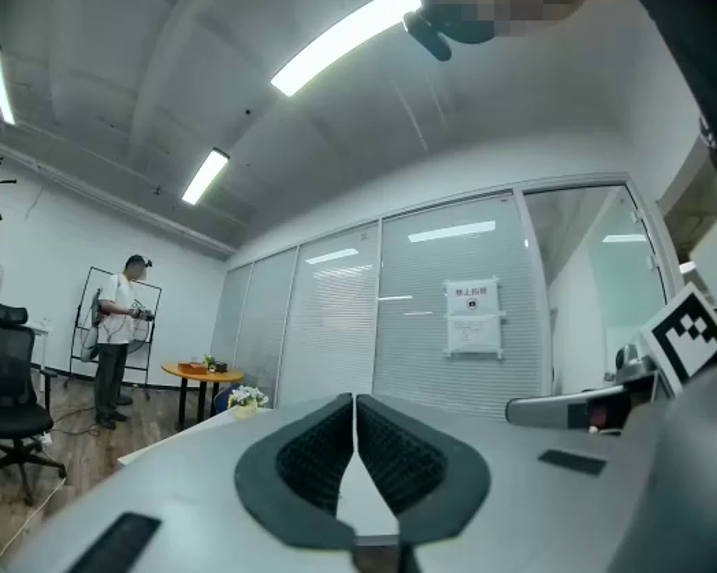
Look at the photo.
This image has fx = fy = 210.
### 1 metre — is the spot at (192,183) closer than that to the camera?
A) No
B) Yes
A) No

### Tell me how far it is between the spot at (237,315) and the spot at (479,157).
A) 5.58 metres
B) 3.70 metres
B) 3.70 metres

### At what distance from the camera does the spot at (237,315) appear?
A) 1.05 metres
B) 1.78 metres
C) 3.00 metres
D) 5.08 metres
C) 3.00 metres

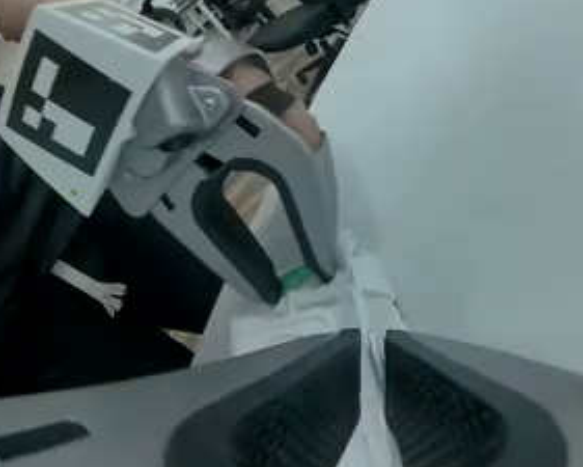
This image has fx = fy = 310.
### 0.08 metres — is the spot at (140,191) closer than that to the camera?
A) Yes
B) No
B) No

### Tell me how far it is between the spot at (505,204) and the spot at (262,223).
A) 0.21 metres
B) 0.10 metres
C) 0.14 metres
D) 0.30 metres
A) 0.21 metres

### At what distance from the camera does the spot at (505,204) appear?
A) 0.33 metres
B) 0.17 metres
B) 0.17 metres

